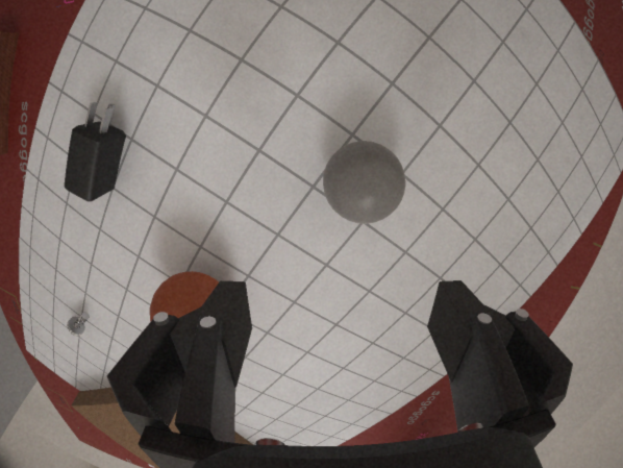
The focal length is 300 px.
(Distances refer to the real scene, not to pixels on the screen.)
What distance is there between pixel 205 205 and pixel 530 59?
0.24 m

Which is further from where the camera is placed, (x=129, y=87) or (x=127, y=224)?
(x=127, y=224)

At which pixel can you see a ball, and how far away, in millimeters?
(364, 181), 129 millimeters

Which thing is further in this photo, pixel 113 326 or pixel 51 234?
pixel 113 326

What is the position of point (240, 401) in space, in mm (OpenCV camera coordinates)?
(-73, 171, 263)

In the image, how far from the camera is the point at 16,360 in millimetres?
388

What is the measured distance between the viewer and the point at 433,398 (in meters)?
0.27

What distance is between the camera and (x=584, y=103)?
0.14m

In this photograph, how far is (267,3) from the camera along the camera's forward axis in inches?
5.00

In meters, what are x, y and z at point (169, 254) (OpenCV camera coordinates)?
(-0.100, 0.015, 0.191)

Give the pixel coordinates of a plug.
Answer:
[94, 155]

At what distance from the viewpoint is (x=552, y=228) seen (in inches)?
7.27

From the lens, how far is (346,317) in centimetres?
21.4

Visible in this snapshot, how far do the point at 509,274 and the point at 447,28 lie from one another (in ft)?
0.61

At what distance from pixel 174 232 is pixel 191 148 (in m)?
0.06

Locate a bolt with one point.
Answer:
(76,324)

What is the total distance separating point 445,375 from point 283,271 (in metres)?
0.20

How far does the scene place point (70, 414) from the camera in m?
0.33

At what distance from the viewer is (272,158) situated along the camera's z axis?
16.5cm

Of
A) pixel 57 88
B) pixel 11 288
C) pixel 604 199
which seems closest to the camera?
pixel 57 88
